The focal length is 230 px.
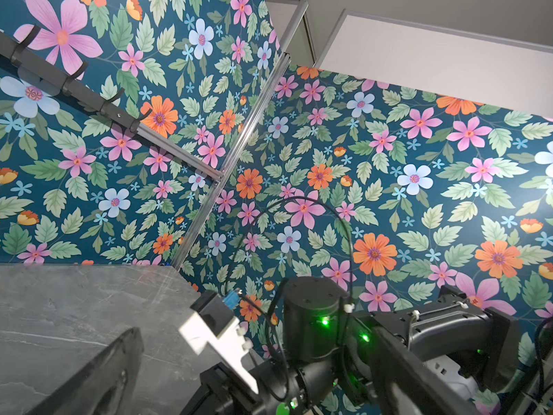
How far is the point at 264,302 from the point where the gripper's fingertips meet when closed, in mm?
770

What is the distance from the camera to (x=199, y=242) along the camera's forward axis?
95.7cm

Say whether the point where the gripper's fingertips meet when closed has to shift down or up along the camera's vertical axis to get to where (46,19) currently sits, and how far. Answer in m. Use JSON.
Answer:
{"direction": "up", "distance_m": 0.375}

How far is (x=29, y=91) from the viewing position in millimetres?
411

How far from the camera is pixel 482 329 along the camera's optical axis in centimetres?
34.7

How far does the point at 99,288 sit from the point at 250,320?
18.91 inches

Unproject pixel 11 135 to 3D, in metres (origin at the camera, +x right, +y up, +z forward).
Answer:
(-0.525, 0.135, 0.414)

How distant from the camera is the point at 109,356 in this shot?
0.070 metres

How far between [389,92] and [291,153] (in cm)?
36.6

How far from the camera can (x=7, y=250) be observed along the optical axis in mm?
471

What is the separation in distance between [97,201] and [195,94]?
0.412m

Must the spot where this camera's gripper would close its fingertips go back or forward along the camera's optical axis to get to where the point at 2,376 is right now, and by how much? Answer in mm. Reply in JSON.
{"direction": "forward", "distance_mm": 203}

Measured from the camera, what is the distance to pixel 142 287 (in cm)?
67.0

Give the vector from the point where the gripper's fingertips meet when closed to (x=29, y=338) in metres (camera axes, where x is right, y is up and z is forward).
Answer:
(-0.416, -0.160, 0.266)

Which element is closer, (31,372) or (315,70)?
(31,372)

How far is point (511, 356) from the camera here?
350 millimetres

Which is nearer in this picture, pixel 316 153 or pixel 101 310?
pixel 101 310

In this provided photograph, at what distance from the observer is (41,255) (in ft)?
1.751

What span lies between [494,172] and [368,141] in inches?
12.71

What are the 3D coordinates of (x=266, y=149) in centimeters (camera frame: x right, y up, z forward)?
(-4.8, 21.6, 93.8)

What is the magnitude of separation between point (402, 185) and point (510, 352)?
463mm

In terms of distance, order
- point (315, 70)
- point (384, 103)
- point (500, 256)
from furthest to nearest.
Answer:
point (315, 70) → point (384, 103) → point (500, 256)

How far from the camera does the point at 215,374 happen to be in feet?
0.780

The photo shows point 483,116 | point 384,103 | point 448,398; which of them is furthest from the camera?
point 384,103

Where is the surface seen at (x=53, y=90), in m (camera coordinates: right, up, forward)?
(-0.459, 0.226, 0.439)

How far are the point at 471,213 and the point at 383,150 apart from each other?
0.916 ft

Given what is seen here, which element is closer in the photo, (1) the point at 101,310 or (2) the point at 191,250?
(1) the point at 101,310
